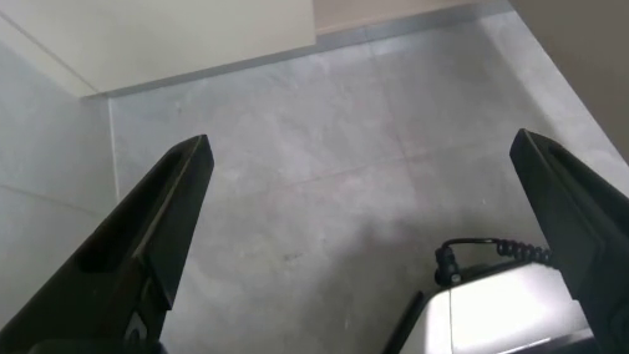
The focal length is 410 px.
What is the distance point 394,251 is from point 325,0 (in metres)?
0.461

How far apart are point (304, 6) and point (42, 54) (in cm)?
38.1

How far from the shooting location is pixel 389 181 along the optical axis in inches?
29.96

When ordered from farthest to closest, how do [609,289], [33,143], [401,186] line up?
[401,186] > [33,143] > [609,289]

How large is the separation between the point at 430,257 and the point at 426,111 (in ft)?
0.928

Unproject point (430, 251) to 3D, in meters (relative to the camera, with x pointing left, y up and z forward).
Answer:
(-0.209, -0.132, 0.723)

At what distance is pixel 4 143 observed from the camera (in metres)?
0.516

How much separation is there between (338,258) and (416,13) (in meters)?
0.459

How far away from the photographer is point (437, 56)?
0.822 metres

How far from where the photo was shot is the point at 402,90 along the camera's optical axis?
2.648ft

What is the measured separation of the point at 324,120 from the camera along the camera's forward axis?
0.799 meters

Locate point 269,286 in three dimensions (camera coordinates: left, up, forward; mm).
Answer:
(76, -190, 721)

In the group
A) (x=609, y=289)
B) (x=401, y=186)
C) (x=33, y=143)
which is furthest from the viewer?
(x=401, y=186)

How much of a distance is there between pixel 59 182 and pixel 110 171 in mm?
159

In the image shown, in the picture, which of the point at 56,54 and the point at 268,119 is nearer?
the point at 56,54

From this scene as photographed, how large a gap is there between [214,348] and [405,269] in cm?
35.0

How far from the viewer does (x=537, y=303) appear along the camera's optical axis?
46.6cm

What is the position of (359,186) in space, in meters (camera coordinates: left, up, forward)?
(-0.086, -0.017, 0.761)

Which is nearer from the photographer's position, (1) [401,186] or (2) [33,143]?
(2) [33,143]

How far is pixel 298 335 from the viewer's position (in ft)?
2.284

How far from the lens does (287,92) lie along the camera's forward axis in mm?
816

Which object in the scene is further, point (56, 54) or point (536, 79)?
point (536, 79)

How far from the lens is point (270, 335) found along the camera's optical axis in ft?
2.291
